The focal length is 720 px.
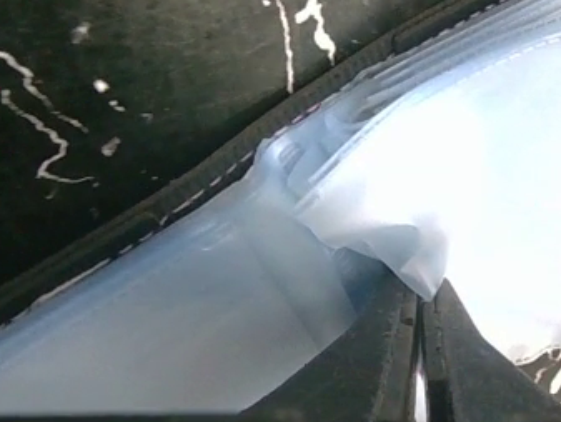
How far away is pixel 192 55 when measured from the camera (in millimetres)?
99

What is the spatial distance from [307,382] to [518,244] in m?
0.08

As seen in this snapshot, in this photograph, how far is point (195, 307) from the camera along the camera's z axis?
118 millimetres

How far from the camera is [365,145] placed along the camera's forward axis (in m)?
0.11

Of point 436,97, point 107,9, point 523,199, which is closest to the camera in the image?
point 107,9

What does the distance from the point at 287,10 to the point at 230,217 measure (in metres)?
0.03

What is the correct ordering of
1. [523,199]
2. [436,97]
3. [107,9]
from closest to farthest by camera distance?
[107,9], [436,97], [523,199]

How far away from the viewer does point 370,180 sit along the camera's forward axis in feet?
0.39

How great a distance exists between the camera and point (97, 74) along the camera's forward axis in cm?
9.5

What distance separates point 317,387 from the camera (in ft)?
0.29

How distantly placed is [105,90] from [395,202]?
5.1 centimetres

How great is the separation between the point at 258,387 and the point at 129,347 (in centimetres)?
2.9

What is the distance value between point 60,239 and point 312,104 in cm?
4.0

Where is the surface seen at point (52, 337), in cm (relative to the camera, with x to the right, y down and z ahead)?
(-3.1, 1.8, 11.0)

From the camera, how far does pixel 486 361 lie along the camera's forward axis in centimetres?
9.2

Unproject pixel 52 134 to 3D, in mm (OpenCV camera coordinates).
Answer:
(-28, -10, 97)

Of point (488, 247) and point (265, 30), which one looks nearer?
point (265, 30)

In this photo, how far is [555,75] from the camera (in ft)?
0.41

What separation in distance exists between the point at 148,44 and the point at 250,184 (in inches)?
1.02

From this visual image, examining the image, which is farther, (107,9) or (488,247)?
(488,247)

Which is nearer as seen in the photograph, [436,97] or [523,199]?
[436,97]

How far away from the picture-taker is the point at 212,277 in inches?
4.54

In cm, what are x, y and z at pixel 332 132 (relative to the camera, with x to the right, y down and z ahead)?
(0.8, -1.2, 11.2)
